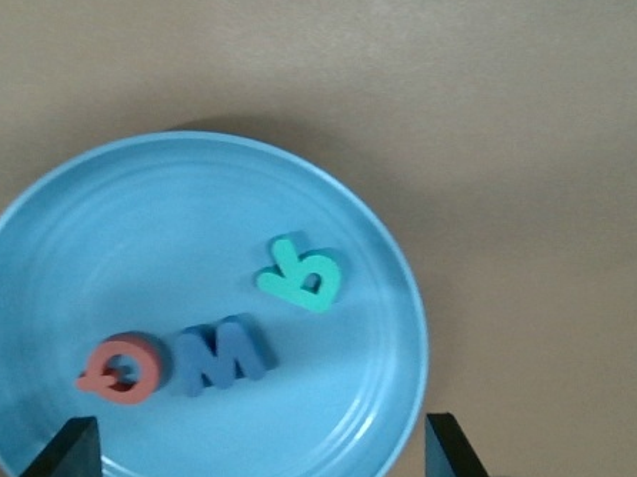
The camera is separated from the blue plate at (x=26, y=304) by 0.24 metres.
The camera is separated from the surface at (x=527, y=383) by 0.28 metres.
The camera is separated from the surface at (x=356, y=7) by 0.23 metres.
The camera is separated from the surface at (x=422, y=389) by 0.24 metres.
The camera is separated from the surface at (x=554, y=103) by 0.24 metres.
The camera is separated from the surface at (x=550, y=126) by 0.25 metres.
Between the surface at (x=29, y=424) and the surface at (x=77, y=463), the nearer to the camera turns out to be the surface at (x=77, y=463).
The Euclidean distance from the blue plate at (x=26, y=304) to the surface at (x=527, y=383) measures 0.24 metres.
